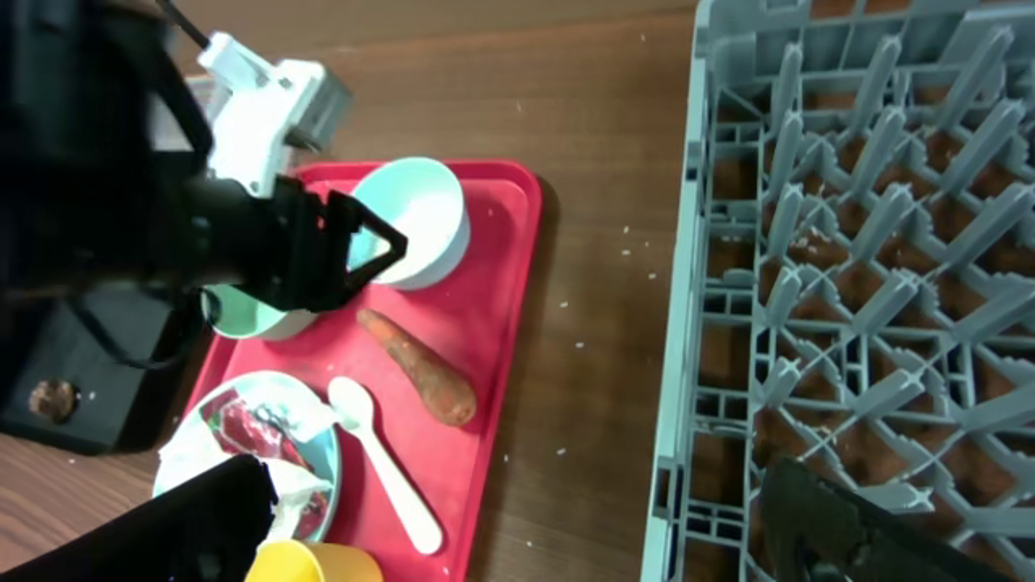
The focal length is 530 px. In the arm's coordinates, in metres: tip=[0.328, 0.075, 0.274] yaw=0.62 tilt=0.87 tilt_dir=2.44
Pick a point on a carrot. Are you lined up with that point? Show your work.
Carrot: pixel (443, 388)
Spot straight below the gripper: (634, 509)
Error right in the image ≈ -0.126 m
Error up in the image ≈ 0.079 m
Image right, in the arm's axes = (cos(yaw), sin(yaw)) = (cos(0.62), sin(0.62)) = (0.814, 0.581)
Image up, in the arm's axes = (-sin(yaw), cos(yaw)) = (-0.581, 0.814)
Move = error right × image right + error up × image up = -0.126 × (0.814, 0.581) + 0.079 × (-0.581, 0.814) = (-0.148, -0.009) m
Goal = tip + move = (0.328, 0.075) + (-0.148, -0.009) = (0.180, 0.066) m
Length of the move = √((-0.148)² + (-0.009)²) = 0.148 m
Lined up (within 0.02 m)? 0.148 ≥ 0.02, so no
